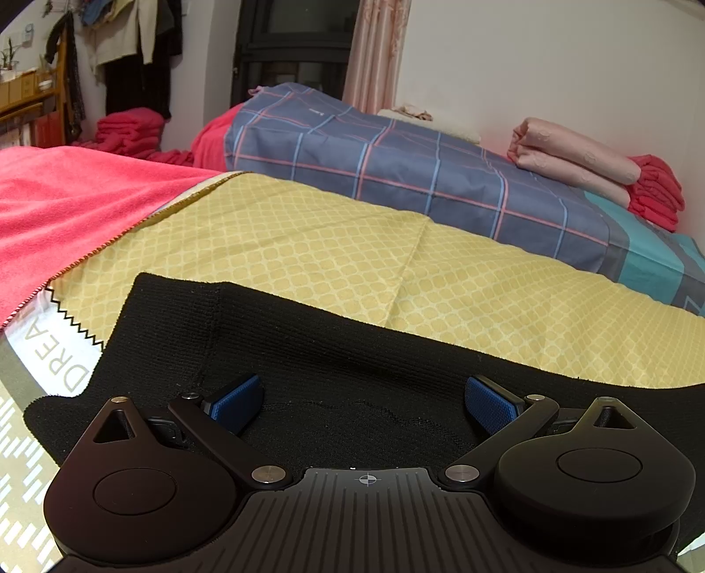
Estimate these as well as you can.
How much deeper does the surface at (335,159) sit in the image than the surface at (205,225)? Answer in a sentence.
The surface at (335,159) sits 46.6 cm further back.
distance camera the surface at (181,89)
Tell me briefly.
Somewhere near 132.3 cm.
How much more distant than the surface at (570,424) is the surface at (431,310)? Answer in a sentence.
Depth difference is 13.5 cm.
